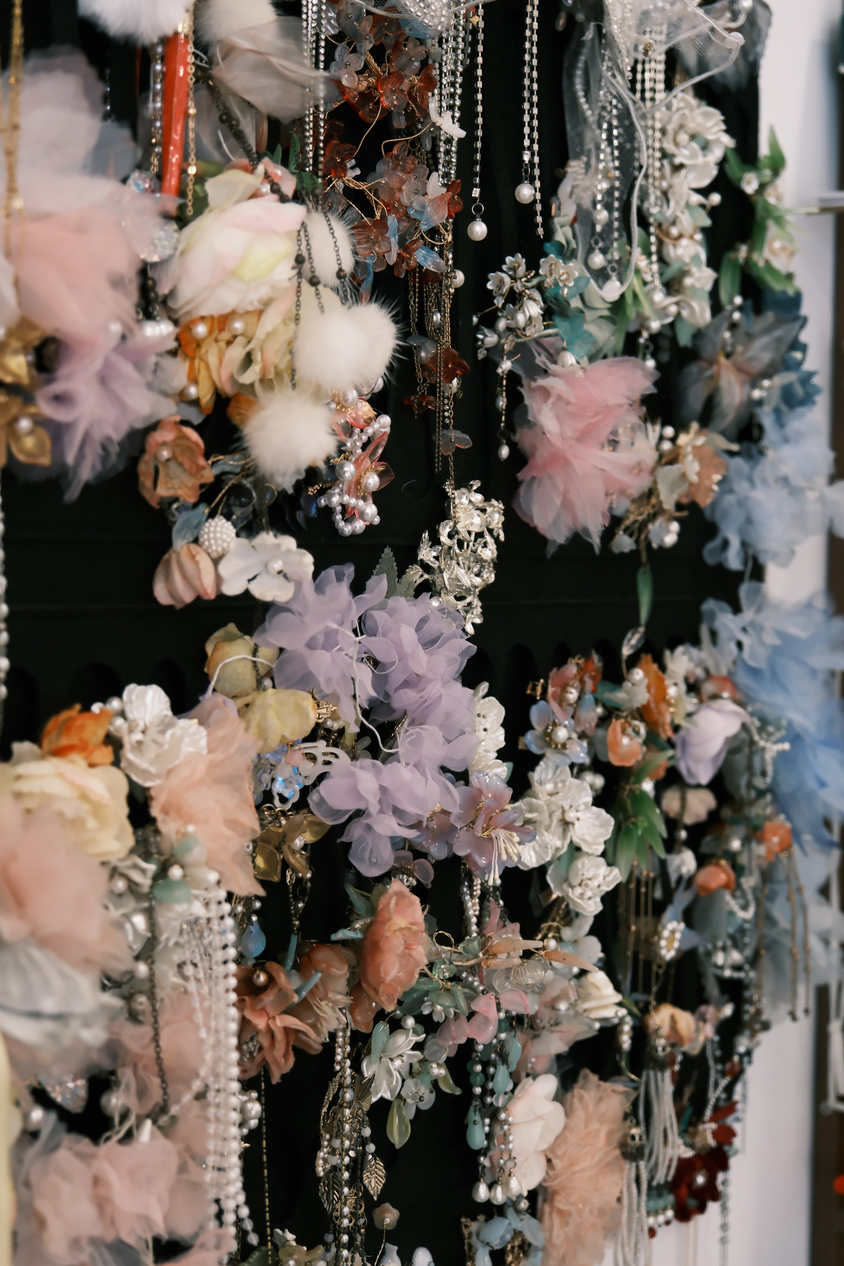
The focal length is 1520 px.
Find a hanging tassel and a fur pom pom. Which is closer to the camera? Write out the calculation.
Hanging tassel: pixel (658, 1113), depth ~ 72.1 cm
Fur pom pom: pixel (346, 347), depth ~ 54.5 cm
Depths: 54.5 < 72.1
Closer: fur pom pom
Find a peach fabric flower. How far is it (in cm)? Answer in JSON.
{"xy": [215, 794], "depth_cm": 52.7}
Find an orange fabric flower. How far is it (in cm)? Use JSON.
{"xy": [392, 946], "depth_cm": 56.9}
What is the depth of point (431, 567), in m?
0.620
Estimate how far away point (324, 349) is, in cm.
54.3
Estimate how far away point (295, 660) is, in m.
0.564
